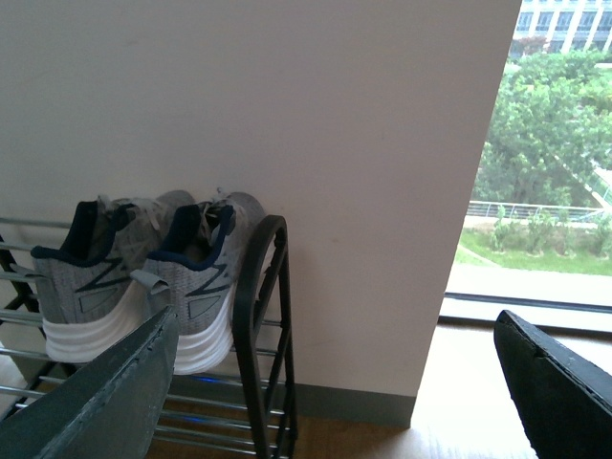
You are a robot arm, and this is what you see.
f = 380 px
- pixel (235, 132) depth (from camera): 47 centimetres
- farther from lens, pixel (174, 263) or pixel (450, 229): pixel (450, 229)
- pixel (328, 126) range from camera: 46 centimetres
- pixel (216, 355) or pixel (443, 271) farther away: pixel (443, 271)
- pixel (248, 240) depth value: 40 centimetres
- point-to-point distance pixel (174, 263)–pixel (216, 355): 10 centimetres
